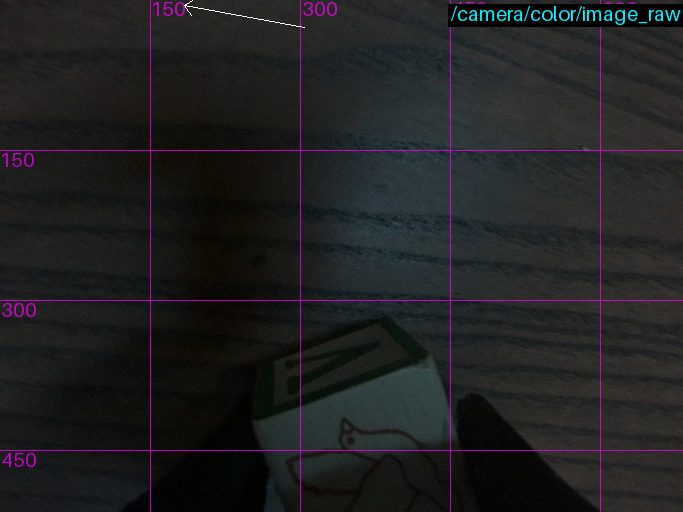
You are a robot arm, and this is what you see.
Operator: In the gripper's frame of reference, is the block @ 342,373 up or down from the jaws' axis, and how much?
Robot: 1.7cm up
